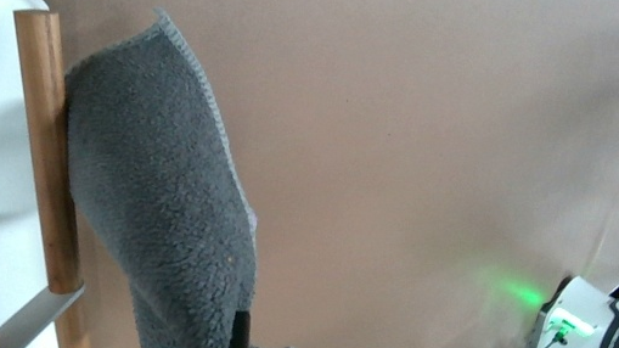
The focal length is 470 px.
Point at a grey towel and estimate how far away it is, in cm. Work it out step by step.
Pixel: (156, 186)
Endpoints: (91, 222), (235, 174)
Span in pixels = sqrt((235 - 91)**2 + (222 - 174)**2) = 152 px
True span ~ 5.4 cm
Distance = focal length * true span / span in pixels = 470 * 5.4 / 152 = 16.7 cm
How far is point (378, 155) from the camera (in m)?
0.481
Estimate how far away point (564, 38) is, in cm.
63.9
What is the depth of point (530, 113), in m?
0.659
